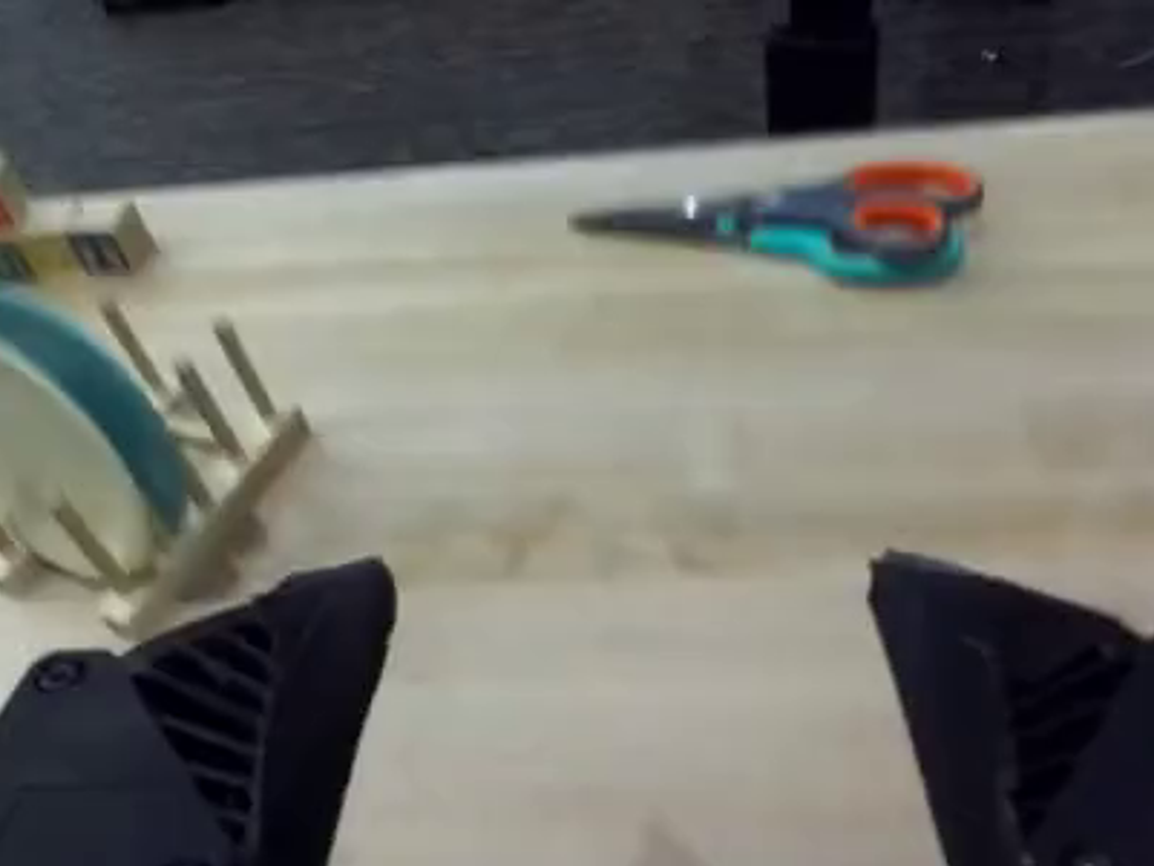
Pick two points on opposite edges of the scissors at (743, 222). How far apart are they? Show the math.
Physical size: about 20.3 cm
Endpoints: (574, 222), (959, 222)
Apparent size = 959 - 574 = 385 px
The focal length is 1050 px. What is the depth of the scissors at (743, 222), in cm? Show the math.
Distance from the camera = focal length * physical size / apparent size = 1050 * 20.3 / 385 = 55.4 cm
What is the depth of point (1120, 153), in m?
0.571
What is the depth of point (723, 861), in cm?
34.5
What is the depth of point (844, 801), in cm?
35.3
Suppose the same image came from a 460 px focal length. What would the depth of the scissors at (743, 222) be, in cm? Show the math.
Distance from the camera = focal length * physical size / apparent size = 460 * 20.3 / 385 = 24.3 cm
